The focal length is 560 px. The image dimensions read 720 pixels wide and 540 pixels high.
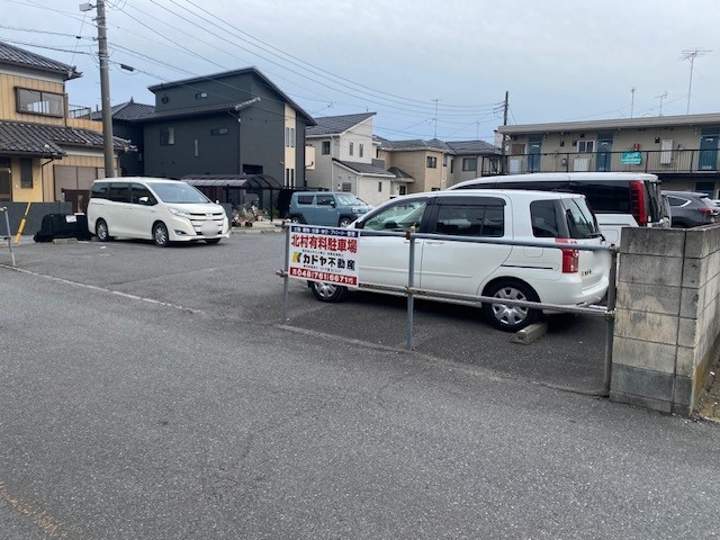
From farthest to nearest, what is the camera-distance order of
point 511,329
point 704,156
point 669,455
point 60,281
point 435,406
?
point 704,156, point 60,281, point 511,329, point 435,406, point 669,455

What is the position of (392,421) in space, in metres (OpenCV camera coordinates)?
(0.24, 1.15, 4.28)

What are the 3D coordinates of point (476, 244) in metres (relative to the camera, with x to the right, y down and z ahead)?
(1.40, -0.30, 6.79)

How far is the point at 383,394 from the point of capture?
4.84 m

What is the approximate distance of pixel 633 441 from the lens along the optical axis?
4.02 meters

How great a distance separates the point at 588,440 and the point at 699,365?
4.63ft

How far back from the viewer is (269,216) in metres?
30.2

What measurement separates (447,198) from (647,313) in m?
3.30

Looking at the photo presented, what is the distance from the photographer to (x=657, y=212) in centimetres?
1005

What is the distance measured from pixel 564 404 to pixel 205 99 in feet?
120

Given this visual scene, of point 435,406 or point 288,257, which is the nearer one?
point 435,406

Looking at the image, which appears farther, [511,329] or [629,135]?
[629,135]

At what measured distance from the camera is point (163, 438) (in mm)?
3912

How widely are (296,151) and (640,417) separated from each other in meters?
35.9

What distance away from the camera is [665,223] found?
10500mm

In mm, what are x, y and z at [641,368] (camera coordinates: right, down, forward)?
(2292, 801, 4590)

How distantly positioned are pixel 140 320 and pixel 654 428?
19.7 feet

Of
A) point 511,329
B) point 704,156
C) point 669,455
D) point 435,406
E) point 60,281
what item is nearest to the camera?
point 669,455

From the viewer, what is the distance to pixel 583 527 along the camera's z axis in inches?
117

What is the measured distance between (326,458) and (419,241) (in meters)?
4.02

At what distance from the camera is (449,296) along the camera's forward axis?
19.6 ft

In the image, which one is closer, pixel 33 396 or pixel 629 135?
pixel 33 396

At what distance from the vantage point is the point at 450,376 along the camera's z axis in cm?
534
